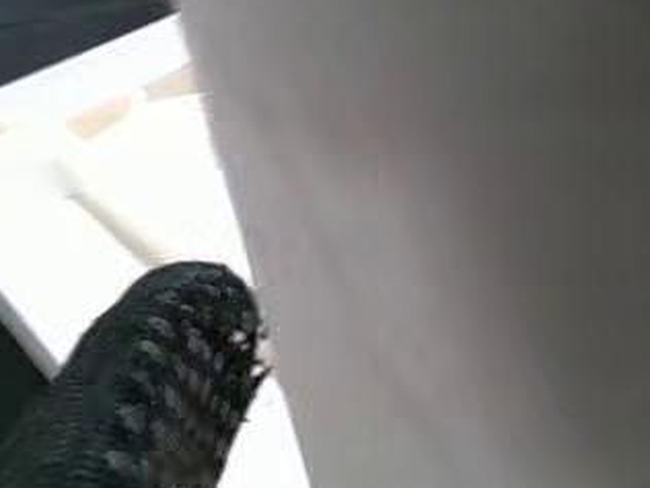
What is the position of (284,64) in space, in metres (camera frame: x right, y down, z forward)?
(-0.003, -0.011, 0.053)

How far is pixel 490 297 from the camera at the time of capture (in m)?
0.06

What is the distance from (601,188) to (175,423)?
0.138 ft

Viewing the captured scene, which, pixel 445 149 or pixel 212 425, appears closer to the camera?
pixel 445 149

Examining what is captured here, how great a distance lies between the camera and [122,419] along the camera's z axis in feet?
0.22

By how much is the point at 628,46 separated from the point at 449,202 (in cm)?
1.5

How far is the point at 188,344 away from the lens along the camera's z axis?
7.8 centimetres

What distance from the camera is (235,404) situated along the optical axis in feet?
0.27

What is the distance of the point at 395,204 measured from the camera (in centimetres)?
5.4

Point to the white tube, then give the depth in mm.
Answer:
(585, 233), 49 mm

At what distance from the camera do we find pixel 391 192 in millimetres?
54

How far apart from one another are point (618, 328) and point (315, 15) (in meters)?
0.03

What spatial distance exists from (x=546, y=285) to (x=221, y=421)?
1.51 inches

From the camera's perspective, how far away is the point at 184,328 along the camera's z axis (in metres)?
0.08

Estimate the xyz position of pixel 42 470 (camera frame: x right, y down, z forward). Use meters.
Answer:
(-0.021, 0.017, 0.062)

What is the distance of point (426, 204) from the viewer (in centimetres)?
5.3

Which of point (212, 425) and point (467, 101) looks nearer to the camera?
point (467, 101)
